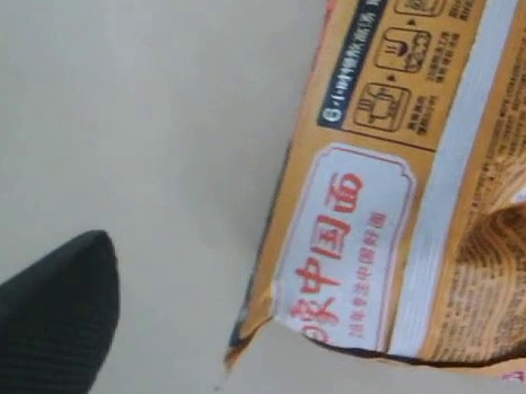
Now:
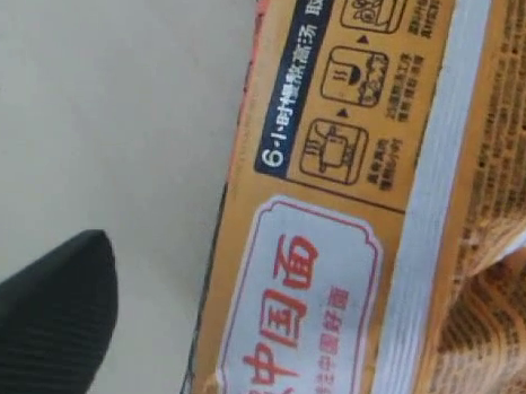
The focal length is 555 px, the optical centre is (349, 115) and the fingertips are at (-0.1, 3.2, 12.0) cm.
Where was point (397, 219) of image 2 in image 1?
[429, 156]
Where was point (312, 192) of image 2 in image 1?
[361, 138]
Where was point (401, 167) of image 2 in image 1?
[435, 117]
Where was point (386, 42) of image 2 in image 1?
[430, 23]
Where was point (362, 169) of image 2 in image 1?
[404, 119]
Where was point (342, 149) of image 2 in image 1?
[388, 105]
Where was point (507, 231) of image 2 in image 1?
[521, 172]
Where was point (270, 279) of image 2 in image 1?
[323, 206]
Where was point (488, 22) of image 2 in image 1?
[515, 9]
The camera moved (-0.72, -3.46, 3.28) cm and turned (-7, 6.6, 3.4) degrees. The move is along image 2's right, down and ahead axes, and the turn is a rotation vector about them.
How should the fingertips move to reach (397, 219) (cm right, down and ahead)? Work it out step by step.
Same point in image 1: (429, 156)
Lens distortion: small
Without the rotation = (429, 156) rotated by (7, -6.6, -3.4) degrees = (365, 85)
Parallax in y = 85 - 219 = -134 px
Pixels from centre = 85 - 115 = -30 px
Depth = (focal length * move down - pixels from centre * move ahead) / parallax = (555 * (-3.46) - (-30) * 3.28) / (-134) = (-1920.3 - (-98.4)) / (-134) = -1821.9 / (-134) = 13.6 cm
Right of the camera = (x - centre x) * depth / focal length = (397 - 349) * 13.6 / 555 = 1.2 cm
Down from the camera = (y - centre y) * depth / focal length = (219 - 115) * 13.6 / 555 = 2.5 cm
Offset = (right, down, depth) - fingertips = (1.2, 2.5, 13.6) - (-0.1, 3.2, 12.0) = (1.3, -0.7, 1.6) cm
Between the fingers? no
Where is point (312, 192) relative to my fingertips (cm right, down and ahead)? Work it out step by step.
Same point in image 1: (361, 138)
Lens distortion: small
Without the rotation = (361, 138) rotated by (7, -6.6, -3.4) degrees = (296, 71)
Parallax in y = 71 - 192 = -121 px
Pixels from centre = 71 - 115 = -44 px
Depth = (focal length * move down - pixels from centre * move ahead) / parallax = (555 * (-3.46) - (-44) * 3.28) / (-121) = (-1920.3 - (-144.32)) / (-121) = -1775.98 / (-121) = 14.7 cm
Right of the camera = (x - centre x) * depth / focal length = (312 - 349) * 14.7 / 555 = -1.0 cm
Down from the camera = (y - centre y) * depth / focal length = (192 - 115) * 14.7 / 555 = 2.0 cm
Offset = (right, down, depth) - fingertips = (-1.0, 2.0, 14.7) - (-0.1, 3.2, 12.0) = (-0.9, -1.2, 2.7) cm
Between the fingers? no
